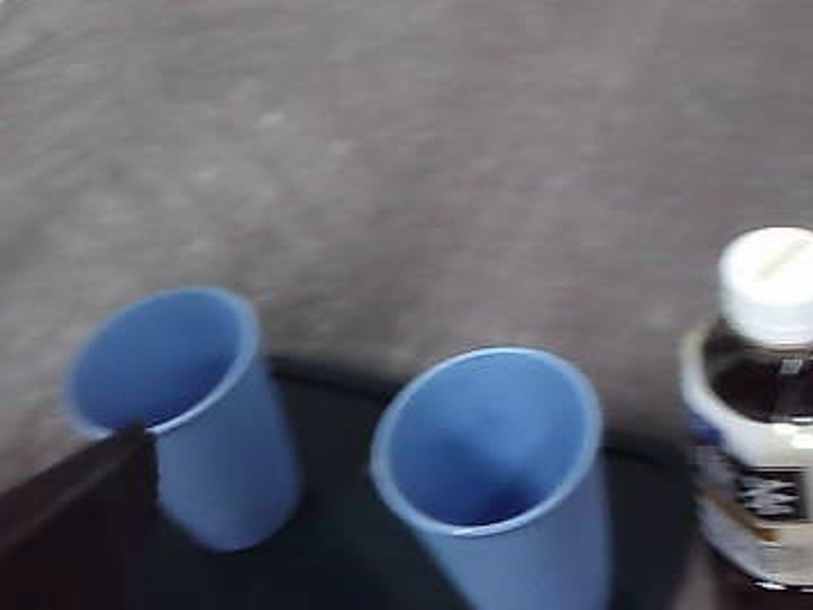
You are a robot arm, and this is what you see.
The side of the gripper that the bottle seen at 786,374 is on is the right.
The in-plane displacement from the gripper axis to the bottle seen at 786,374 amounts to 8 cm right and 7 cm down.
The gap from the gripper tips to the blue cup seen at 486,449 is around 31 cm.
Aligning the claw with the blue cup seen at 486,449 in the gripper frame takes 1 cm left and 17 cm down.
